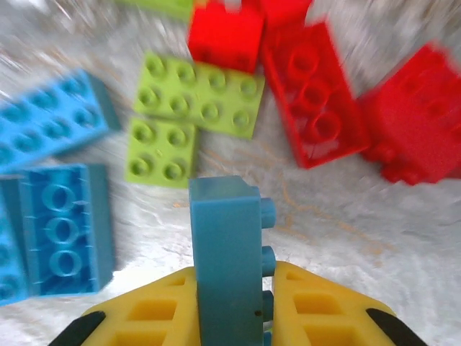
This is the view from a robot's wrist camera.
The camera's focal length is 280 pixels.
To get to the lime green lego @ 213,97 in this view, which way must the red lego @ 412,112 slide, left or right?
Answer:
Left.
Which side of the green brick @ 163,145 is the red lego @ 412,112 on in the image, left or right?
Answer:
Right.
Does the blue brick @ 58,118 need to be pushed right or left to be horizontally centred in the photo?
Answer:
Right.
